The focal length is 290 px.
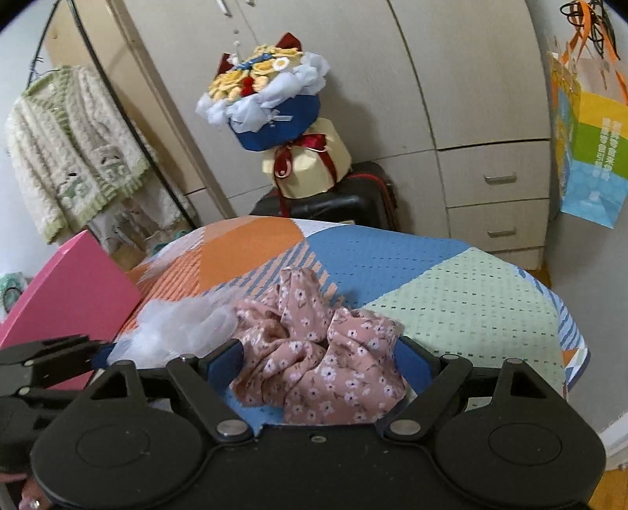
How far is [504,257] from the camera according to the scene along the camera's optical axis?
2.776ft

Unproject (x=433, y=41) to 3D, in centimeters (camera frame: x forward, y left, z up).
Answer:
(47.4, -27.0, 54.8)

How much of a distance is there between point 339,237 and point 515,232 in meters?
0.795

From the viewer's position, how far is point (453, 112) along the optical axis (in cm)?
59.0

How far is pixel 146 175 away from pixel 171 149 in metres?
0.148

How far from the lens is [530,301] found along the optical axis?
151 mm

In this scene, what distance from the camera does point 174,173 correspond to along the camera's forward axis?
1088 mm

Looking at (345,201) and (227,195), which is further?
(227,195)

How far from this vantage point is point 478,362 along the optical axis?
135 millimetres

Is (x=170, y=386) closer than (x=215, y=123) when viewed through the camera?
Yes

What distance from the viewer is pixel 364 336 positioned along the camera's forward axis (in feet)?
0.409

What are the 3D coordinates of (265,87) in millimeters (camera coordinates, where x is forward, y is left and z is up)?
(440, 93, 340)

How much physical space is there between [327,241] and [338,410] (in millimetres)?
185

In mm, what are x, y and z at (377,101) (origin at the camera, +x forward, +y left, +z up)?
(629, -151, 442)

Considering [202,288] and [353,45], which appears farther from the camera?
[353,45]

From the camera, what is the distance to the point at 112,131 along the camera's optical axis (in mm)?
802

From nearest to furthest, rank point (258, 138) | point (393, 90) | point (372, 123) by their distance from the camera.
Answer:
point (258, 138), point (393, 90), point (372, 123)

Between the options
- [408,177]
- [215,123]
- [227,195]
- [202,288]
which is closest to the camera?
[202,288]

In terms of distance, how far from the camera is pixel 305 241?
0.938ft

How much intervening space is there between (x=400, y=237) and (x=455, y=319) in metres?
0.100

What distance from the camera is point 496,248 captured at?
83.4 centimetres

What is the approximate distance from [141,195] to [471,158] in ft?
3.980

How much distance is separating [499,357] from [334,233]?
0.187m
